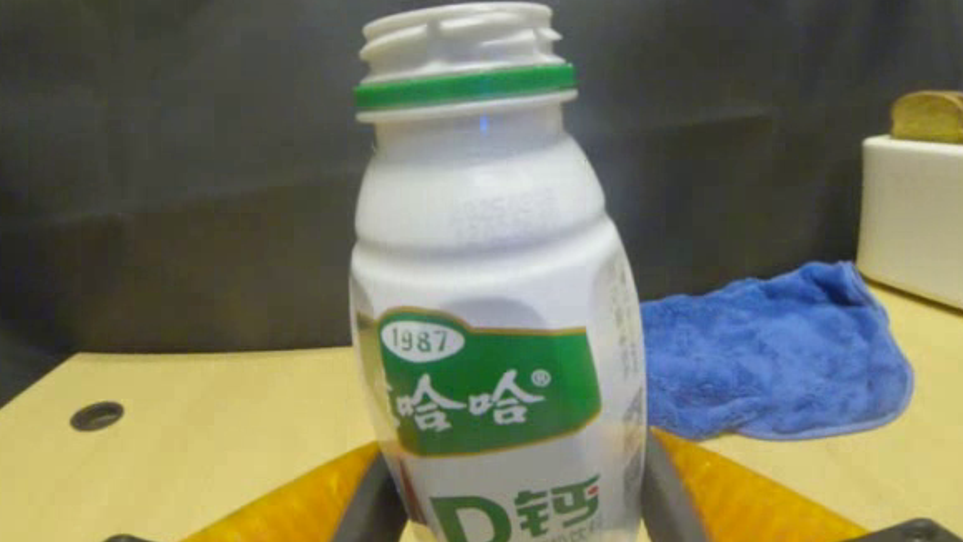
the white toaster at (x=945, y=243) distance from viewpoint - 40.1 cm
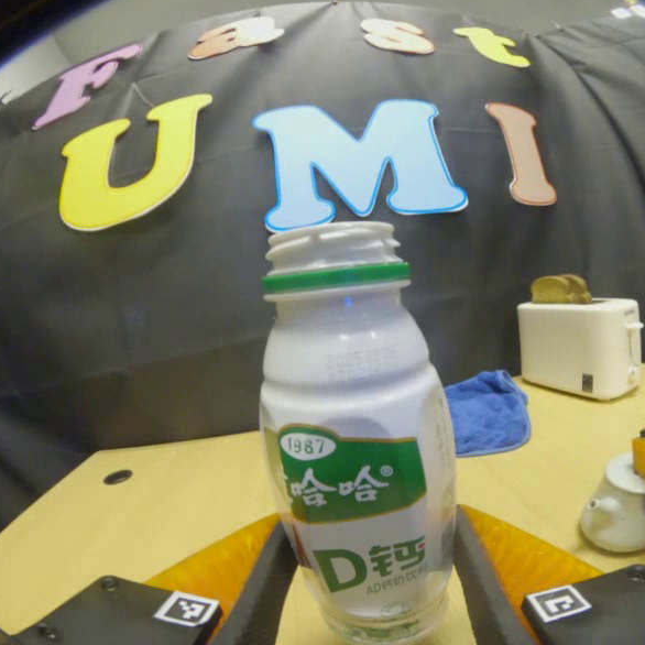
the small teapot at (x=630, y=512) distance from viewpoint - 18.9 cm
